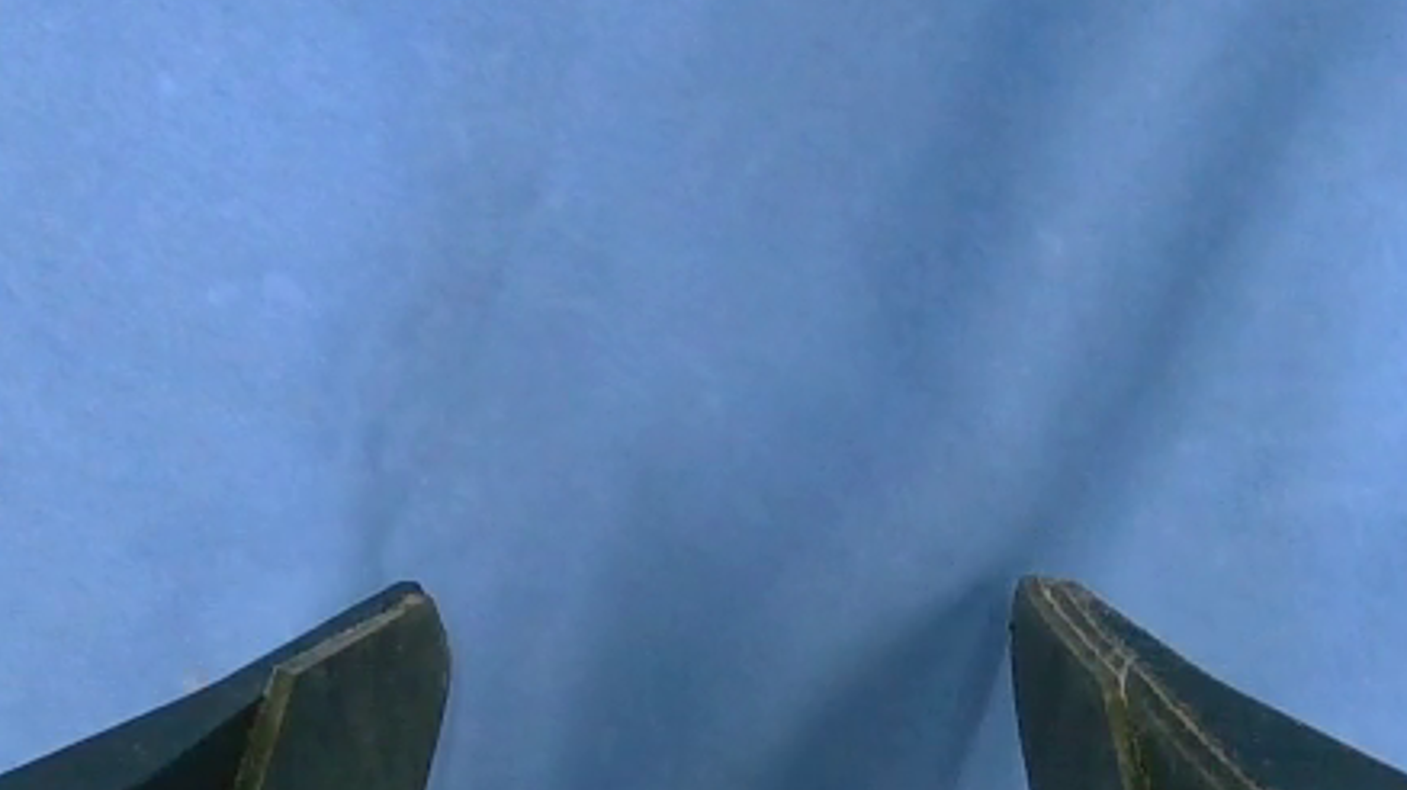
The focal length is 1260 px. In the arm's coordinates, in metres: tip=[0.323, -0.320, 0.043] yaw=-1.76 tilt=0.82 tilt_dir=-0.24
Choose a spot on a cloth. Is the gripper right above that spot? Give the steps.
Cloth: pixel (705, 171)
Where the gripper would land: (723, 587)
Gap right in the picture ≈ -0.002 m
Gap up in the picture ≈ 0.054 m
Picture right, in the arm's axes = (cos(yaw), sin(yaw)) = (cos(-1.76), sin(-1.76)) = (-0.188, -0.982)
Picture up, in the arm's axes = (-sin(yaw), cos(yaw)) = (0.982, -0.188)
Move = gap right * picture right + gap up * picture up = -0.002 * (-0.188, -0.982) + 0.054 * (0.982, -0.188) = (0.053, -0.008) m
Target = tip + move = (0.323, -0.320) + (0.053, -0.008) = (0.376, -0.328) m
Distance to move = sqrt(0.053^2 + (-0.008)^2) = 0.054 m
Lined up (within 0.02 m)? 0.054 >= 0.02, so no
